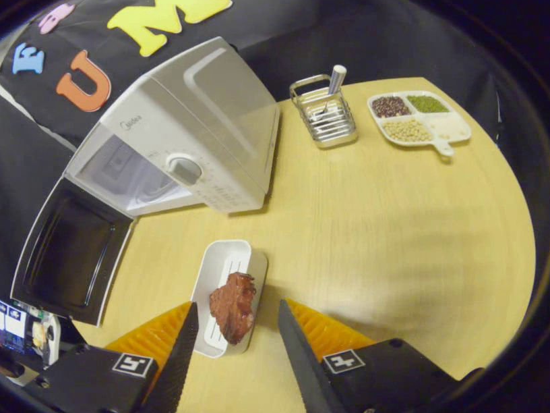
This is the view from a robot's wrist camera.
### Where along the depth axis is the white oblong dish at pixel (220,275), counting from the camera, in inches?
10.5 in

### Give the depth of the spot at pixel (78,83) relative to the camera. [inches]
16.6 in

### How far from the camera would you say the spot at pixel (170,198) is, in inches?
15.3 in

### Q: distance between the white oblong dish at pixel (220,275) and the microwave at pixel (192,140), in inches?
7.6 in

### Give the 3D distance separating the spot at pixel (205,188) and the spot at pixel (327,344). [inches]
9.4 in

